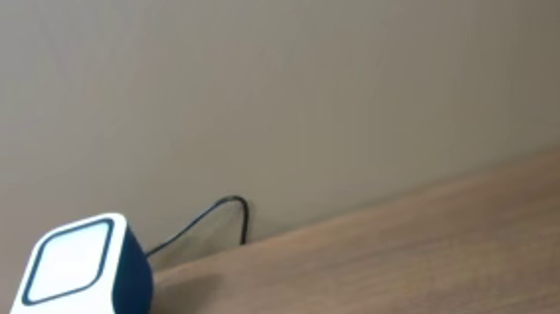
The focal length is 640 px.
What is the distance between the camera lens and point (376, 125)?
61.3 centimetres

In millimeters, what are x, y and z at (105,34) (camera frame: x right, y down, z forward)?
(-147, -106, 606)

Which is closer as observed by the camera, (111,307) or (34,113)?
(111,307)

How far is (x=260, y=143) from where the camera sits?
24.77 inches

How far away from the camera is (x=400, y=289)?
0.47 metres

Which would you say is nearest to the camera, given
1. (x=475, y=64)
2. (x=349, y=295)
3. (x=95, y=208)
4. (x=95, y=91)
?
(x=349, y=295)

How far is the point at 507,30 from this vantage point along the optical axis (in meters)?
0.57

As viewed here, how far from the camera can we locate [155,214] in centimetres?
66.6

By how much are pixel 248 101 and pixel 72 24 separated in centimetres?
16.1

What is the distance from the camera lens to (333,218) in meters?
0.65

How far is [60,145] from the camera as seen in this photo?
2.125 ft

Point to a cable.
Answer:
[198, 222]

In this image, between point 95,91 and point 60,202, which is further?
point 60,202

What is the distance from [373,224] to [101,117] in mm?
269

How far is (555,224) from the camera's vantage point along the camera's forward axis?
471mm

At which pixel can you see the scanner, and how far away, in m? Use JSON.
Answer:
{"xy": [78, 305], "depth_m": 0.518}

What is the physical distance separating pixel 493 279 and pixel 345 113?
9.22 inches

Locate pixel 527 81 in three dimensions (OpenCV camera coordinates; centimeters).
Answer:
(23.5, -7.2, 58.5)

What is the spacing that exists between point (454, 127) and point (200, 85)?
0.24 meters
